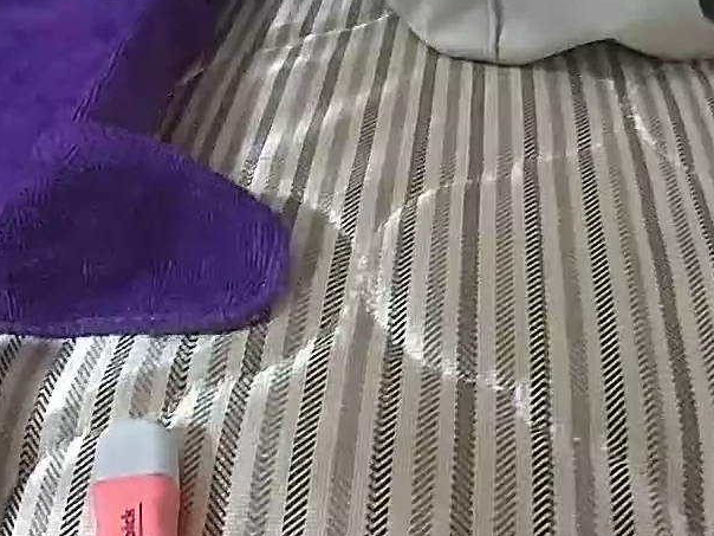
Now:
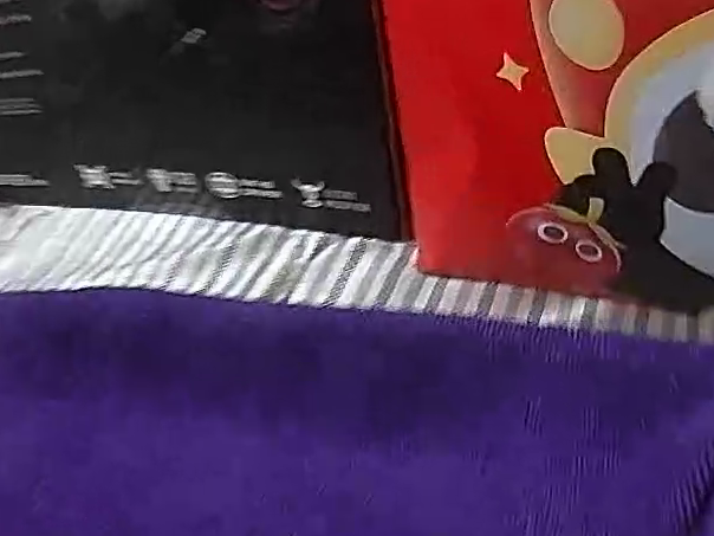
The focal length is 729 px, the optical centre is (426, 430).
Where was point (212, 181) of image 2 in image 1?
out of view
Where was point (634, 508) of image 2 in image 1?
out of view
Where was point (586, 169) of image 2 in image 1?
out of view
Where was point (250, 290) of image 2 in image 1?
out of view
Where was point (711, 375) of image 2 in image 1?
out of view
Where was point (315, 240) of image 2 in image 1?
out of view
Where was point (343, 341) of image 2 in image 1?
out of view
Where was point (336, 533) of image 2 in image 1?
[5, 37]
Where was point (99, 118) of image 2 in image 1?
out of view
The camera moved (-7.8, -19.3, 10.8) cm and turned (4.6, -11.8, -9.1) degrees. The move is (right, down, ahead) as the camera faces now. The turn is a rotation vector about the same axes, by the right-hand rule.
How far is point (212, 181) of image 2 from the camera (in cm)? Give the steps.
Same point in image 1: out of view, so can't triangulate
Depth by eye ≈ 23.9 cm
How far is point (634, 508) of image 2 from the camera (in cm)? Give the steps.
Same point in image 1: out of view, so can't triangulate
Depth by eye ≈ 15.8 cm
